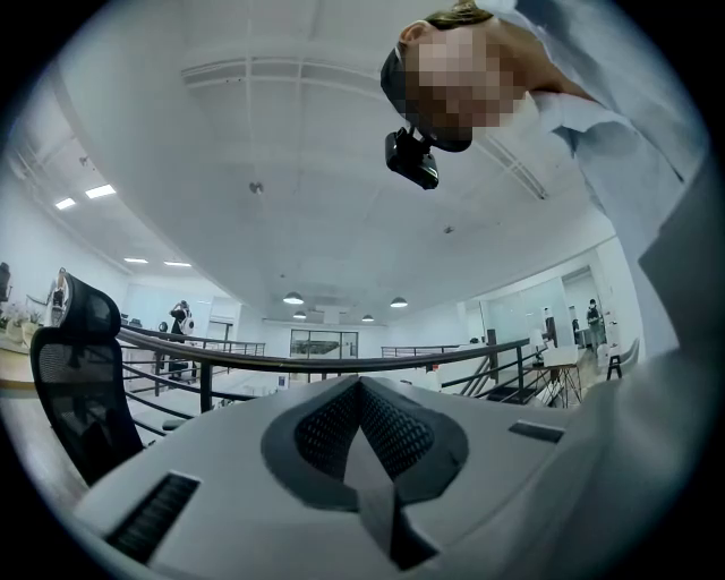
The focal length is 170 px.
Give the pixel coordinates of any ceiling lights. Write skip for anything that's not in the picture.
(293,299)

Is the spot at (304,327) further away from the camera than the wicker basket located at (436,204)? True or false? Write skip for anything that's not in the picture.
skip

How far back from the spot at (305,172) is the spot at (296,289) along the optical axis? Measure in centimeters. A rough figure will do. Write numbers in words.
Four hundred thirty-six centimetres.

